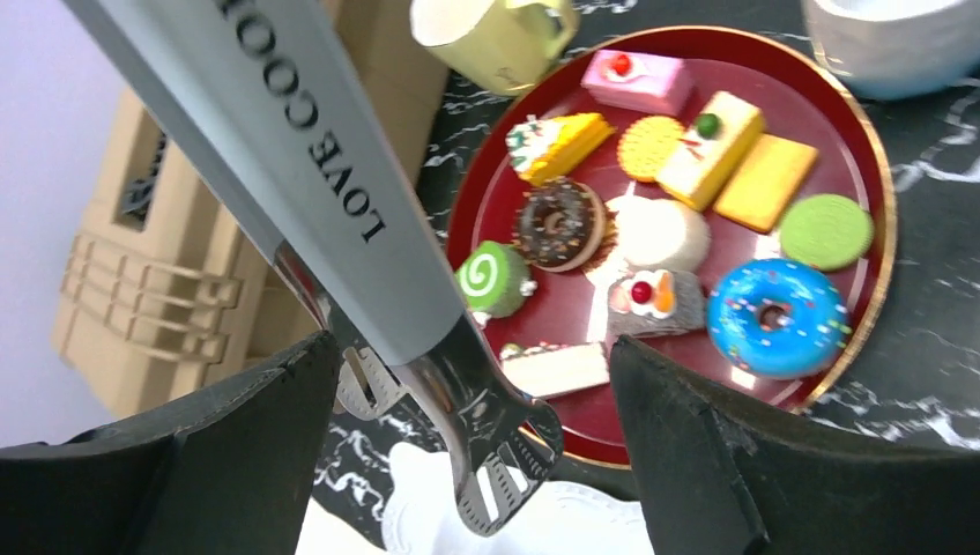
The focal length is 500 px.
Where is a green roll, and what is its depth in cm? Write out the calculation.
Location: (495, 272)
Opposite edges: (468, 258), (521, 305)
Apparent span = √((521 − 468)² + (305 − 258)²) = 71 px
True span ≈ 5.6 cm
Depth = focal length × true span / apparent span = 500 × 5.6 / 71 = 39.4 cm
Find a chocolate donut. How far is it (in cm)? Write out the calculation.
Location: (559, 228)
Opposite edges: (542, 269), (576, 183)
Apparent span = √((576 − 542)² + (269 − 183)²) = 92 px
True span ≈ 6.6 cm
Depth = focal length × true span / apparent span = 500 × 6.6 / 92 = 35.9 cm
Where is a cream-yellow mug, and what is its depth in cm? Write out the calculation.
Location: (498, 39)
Opposite edges: (425, 47), (564, 47)
Apparent span = 564 − 425 = 139 px
True span ≈ 10.5 cm
Depth = focal length × true span / apparent span = 500 × 10.5 / 139 = 37.8 cm
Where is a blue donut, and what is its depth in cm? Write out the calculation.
Location: (777, 311)
Opposite edges: (778, 259), (778, 378)
Apparent span = 378 − 259 = 119 px
True span ≈ 6.5 cm
Depth = focal length × true span / apparent span = 500 × 6.5 / 119 = 27.3 cm
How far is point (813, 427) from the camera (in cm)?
8.0
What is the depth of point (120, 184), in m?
0.399
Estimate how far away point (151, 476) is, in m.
0.065
